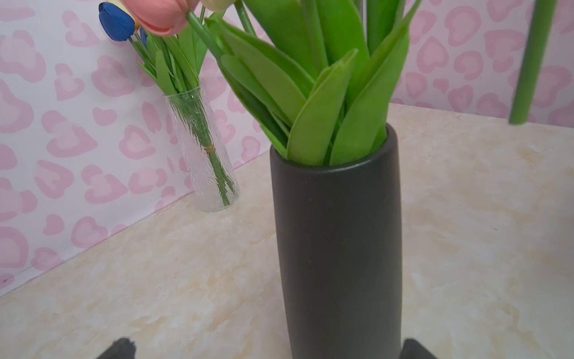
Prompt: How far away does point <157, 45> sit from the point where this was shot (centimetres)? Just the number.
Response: 37.2

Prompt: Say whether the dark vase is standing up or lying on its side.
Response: The dark vase is standing upright.

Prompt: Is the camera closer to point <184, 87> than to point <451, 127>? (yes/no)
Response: Yes.

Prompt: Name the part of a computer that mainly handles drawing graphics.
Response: The graphics processor (GPU)

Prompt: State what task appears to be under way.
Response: The gripper seems to be arranging flowers in vases.

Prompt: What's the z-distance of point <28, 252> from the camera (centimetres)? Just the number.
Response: 43.4

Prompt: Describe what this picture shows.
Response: A dark vase and a clear vase holding tulip-like flowers stand on a beige marbled surface in front of a wall covered in pink hearts, with a green stem hanging at the upper right.

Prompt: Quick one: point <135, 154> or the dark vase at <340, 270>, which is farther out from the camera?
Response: point <135, 154>

